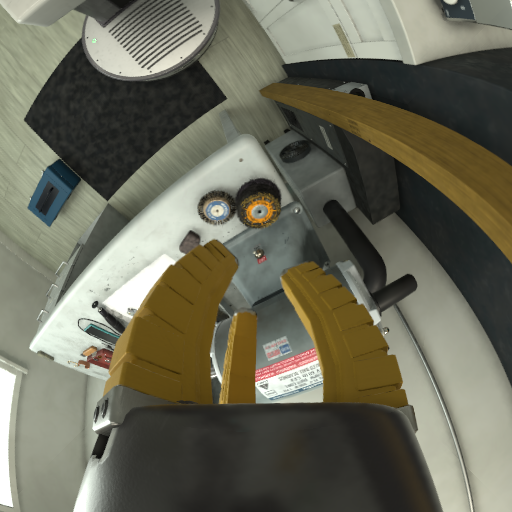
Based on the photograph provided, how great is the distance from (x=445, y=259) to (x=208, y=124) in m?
1.199

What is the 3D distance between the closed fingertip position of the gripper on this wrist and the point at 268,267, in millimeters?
254

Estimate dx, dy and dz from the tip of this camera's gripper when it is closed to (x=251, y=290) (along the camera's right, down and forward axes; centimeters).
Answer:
(-0.7, 4.0, 25.4)

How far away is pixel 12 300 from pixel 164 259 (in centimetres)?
179.3

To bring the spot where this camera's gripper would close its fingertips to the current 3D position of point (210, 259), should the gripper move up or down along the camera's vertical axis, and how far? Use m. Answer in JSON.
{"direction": "up", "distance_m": 0.019}

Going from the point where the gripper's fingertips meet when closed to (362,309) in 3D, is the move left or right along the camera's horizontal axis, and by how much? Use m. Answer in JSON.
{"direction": "right", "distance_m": 0.044}

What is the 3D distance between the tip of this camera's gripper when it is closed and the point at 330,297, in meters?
0.052

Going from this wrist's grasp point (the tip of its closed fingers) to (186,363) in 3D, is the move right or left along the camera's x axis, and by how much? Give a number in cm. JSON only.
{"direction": "left", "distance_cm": 1.7}

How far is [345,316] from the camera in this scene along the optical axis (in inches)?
3.20

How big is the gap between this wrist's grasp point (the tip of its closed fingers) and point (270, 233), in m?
0.278

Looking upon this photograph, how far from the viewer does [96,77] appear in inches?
26.01

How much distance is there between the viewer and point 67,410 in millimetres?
955

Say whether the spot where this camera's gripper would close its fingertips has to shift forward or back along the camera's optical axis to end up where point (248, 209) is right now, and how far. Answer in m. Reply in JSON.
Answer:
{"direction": "forward", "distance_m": 0.212}

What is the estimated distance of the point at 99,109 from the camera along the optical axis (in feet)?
2.587

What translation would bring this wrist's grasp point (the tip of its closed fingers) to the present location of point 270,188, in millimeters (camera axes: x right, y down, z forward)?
(24, -127, 210)

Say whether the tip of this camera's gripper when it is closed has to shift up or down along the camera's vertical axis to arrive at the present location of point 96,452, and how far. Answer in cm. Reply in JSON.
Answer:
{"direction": "down", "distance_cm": 2.2}

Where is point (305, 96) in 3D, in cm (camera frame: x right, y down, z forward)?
(14.3, -45.9, 52.1)

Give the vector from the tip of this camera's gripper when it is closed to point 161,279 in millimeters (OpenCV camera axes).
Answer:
(-29, -13, -68)

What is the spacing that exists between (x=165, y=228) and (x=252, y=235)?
0.163 m

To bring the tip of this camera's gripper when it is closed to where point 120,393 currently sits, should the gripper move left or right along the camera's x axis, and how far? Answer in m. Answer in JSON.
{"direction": "left", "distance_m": 0.024}
